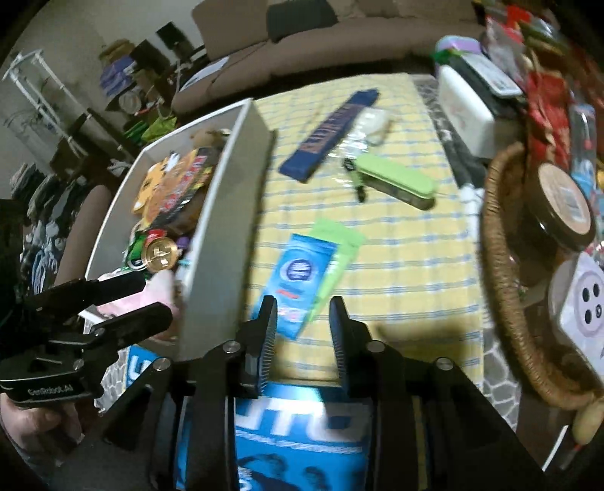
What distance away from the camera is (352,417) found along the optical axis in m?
0.151

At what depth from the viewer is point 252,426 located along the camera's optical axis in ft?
0.555

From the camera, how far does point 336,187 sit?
1.092 feet

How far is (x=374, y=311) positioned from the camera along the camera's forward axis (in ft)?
0.791

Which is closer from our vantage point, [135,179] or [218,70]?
[135,179]

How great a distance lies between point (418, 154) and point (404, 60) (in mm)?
813

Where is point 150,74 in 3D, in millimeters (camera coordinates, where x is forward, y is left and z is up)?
(1251, 1244, 1417)

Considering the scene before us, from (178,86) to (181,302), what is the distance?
145.9cm

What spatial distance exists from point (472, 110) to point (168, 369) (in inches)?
15.54

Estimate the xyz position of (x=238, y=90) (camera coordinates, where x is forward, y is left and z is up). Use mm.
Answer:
(946, 300, 764)

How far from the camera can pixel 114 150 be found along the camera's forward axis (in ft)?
3.859

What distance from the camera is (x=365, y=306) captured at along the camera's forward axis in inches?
9.73

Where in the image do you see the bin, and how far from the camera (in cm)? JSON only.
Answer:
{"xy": [223, 234], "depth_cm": 27.0}

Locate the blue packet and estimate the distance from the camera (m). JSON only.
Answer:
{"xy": [302, 275], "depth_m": 0.287}

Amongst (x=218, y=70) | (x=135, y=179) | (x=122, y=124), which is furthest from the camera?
(x=122, y=124)

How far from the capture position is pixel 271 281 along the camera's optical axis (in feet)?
0.973

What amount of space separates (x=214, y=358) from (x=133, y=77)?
2234 millimetres

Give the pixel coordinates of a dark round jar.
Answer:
(558,204)

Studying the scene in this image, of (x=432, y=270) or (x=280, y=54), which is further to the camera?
(x=280, y=54)

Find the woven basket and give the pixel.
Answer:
(502, 272)

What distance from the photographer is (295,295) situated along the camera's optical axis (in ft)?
0.913
